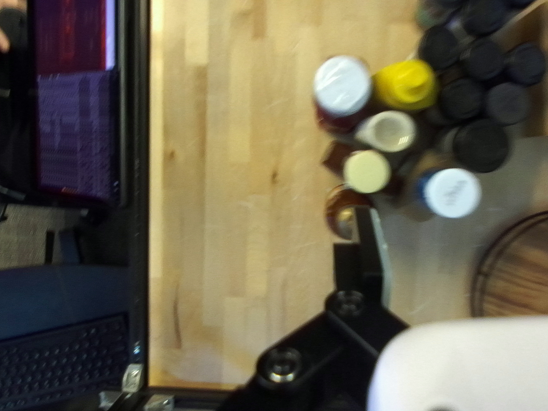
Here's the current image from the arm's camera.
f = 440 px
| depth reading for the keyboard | 798 millimetres |
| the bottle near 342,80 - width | 54 millimetres |
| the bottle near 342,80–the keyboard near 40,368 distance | 773 millimetres |
